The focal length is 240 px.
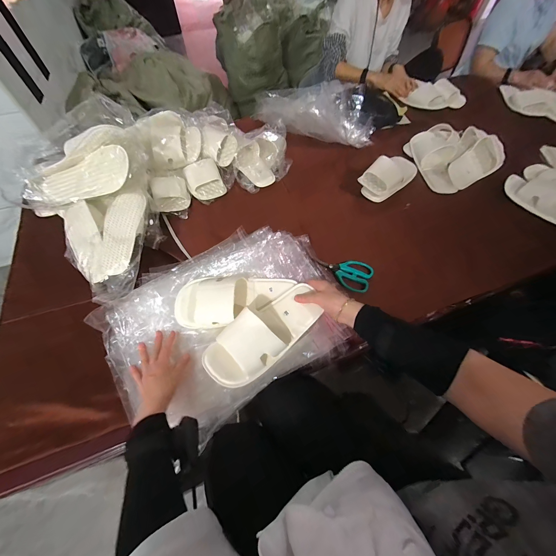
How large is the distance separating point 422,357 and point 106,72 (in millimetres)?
2547

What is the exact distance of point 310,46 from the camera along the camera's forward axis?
181.2 centimetres

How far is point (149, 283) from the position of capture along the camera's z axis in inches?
21.50

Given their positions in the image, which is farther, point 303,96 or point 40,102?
point 40,102

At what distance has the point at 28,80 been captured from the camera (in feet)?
3.52

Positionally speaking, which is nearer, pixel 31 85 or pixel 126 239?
pixel 126 239

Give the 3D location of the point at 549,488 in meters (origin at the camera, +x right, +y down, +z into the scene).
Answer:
(0.234, 0.181, 0.209)

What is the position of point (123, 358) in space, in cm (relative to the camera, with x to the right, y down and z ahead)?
(-31.5, 16.5, 49.6)

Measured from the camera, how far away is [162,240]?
0.66 meters

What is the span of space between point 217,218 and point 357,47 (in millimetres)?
1088

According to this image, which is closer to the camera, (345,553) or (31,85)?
(345,553)

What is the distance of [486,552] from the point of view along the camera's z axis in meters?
0.19

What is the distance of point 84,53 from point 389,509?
2.72 meters

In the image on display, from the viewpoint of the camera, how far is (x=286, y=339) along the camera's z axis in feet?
1.64

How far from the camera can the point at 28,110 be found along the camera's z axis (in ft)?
3.34

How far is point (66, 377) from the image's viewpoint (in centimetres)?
58.6

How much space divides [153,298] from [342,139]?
0.76m

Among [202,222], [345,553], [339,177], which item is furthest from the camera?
[339,177]

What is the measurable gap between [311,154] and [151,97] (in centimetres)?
142.8

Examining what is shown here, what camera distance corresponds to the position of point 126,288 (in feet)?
1.75

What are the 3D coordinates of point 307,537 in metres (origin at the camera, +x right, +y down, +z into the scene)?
(0.032, 0.286, 0.267)

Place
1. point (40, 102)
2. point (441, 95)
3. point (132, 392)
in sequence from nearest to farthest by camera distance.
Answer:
point (132, 392)
point (441, 95)
point (40, 102)

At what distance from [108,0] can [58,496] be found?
10.096 ft
